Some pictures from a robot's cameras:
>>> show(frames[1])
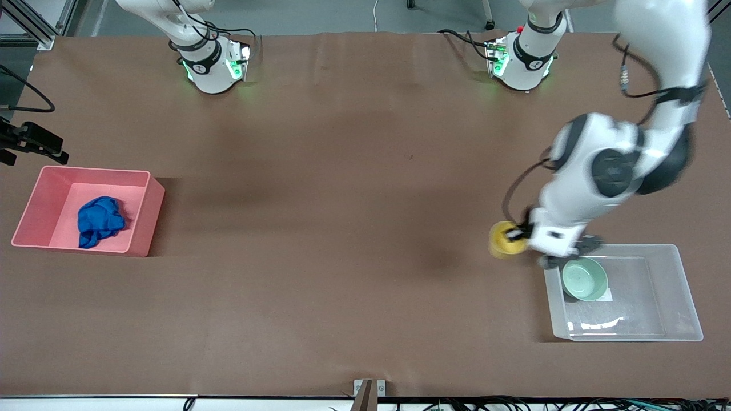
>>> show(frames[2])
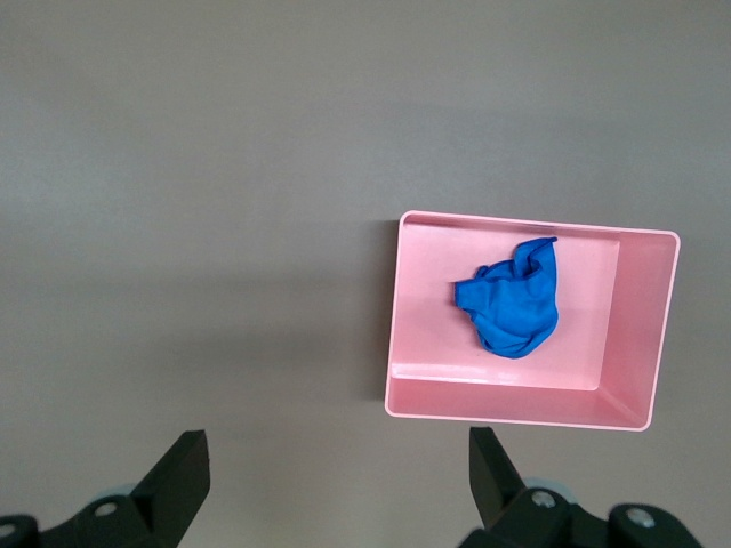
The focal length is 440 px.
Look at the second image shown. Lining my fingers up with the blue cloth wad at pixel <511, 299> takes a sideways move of 19.6 cm to the right.
